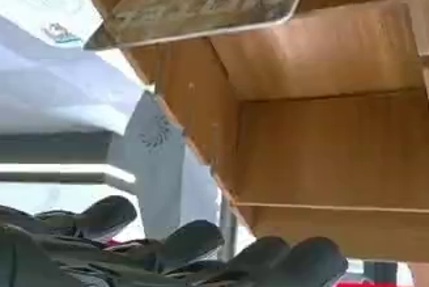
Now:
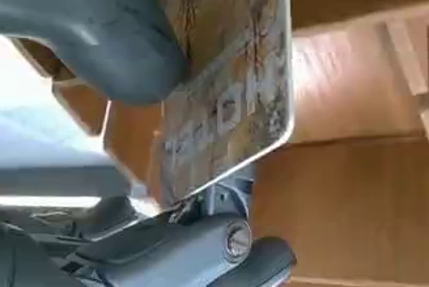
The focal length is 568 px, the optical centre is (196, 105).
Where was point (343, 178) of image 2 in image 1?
[337, 127]
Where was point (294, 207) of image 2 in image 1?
[297, 151]
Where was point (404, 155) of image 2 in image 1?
[393, 105]
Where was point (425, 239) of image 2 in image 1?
[403, 174]
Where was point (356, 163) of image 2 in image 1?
[348, 115]
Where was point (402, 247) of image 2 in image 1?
[384, 180]
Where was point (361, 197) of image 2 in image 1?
[352, 142]
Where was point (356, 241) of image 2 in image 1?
[348, 177]
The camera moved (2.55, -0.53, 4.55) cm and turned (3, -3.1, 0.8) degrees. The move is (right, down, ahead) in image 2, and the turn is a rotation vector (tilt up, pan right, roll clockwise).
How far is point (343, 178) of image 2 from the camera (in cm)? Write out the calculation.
In image 1: (337, 127)
Lens distortion: small
With the camera's turn undone = (337, 127) rotated by (-3, 3.1, -0.8) degrees = (371, 155)
Shift in x = 371 - 343 = 28 px
Pixels from centre = 371 - 196 = 175 px
Depth = (focal length · move right - pixels from centre · move ahead) / shift = (568 · 2.55 - 175 · 4.55) / 28 = (1448.4 - 796.25) / 28 = 652.15 / 28 = 23.3 cm
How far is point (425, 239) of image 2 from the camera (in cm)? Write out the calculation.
In image 1: (403, 174)
Lens distortion: small
With the camera's turn undone = (403, 174) rotated by (-3, 3.1, -0.8) degrees = (442, 203)
Shift in y = 203 - 239 = -36 px
Pixels from centre = 203 - 105 = 98 px
Depth = (focal length · move down - pixels from centre · move ahead) / shift = (568 · (-0.53) - 98 · 4.55) / (-36) = (-301.04 - 445.9) / (-36) = -746.94 / (-36) = 20.7 cm
